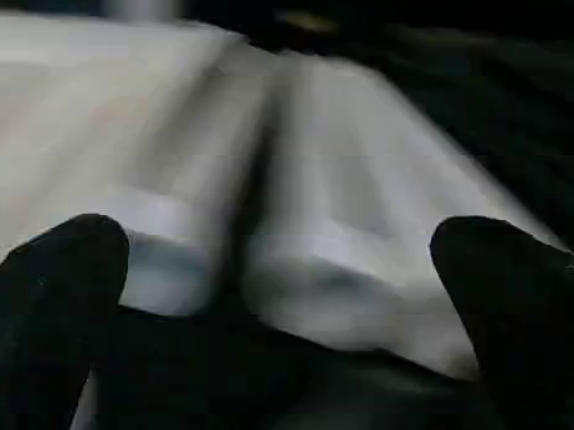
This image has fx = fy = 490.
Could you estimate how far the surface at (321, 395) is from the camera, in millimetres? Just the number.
201
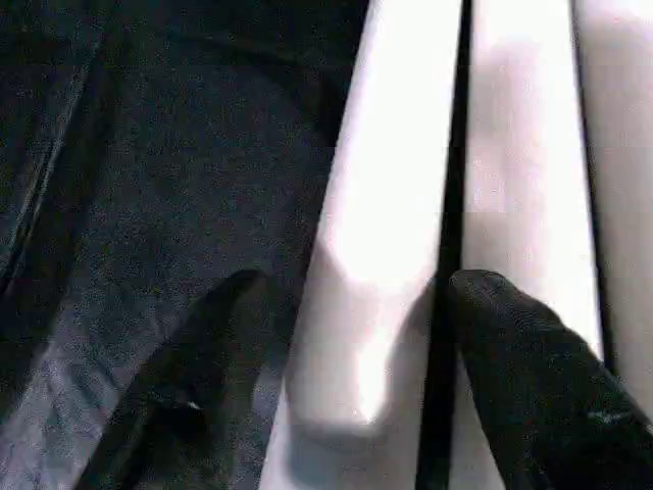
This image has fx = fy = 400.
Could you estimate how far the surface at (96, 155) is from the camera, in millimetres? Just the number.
162
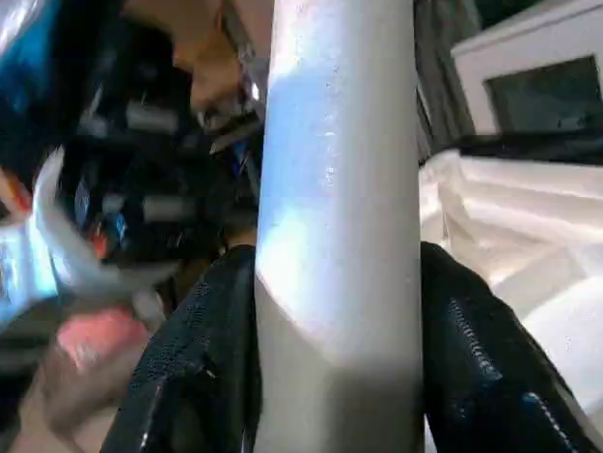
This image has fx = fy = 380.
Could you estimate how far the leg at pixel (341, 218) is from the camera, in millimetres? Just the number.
79
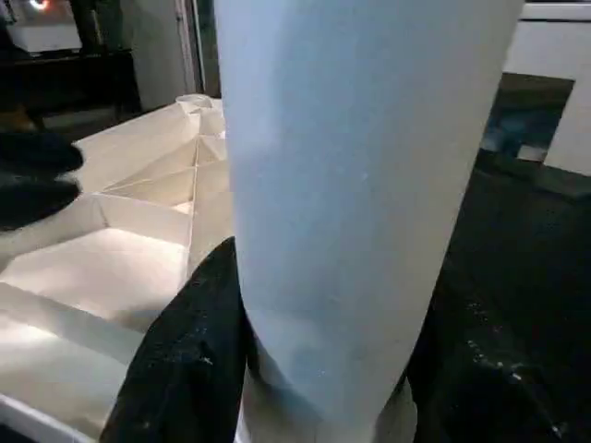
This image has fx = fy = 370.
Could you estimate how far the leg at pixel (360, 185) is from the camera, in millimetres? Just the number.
50
